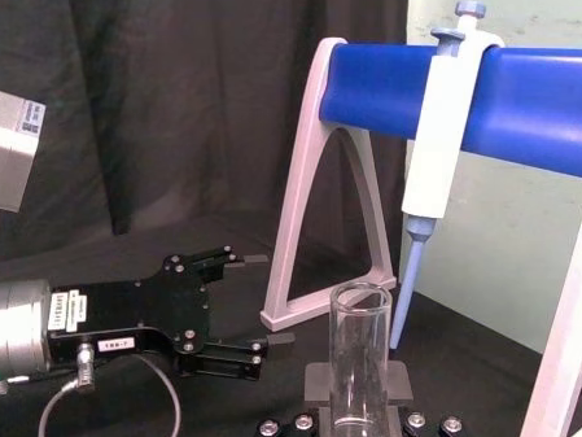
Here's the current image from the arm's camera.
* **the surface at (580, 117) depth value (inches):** 10.6
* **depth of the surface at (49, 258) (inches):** 27.5
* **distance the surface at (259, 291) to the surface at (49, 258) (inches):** 12.1
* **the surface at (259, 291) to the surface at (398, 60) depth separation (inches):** 8.2
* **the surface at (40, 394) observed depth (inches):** 17.1
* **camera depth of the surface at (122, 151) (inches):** 29.0
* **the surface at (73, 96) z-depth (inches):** 26.3
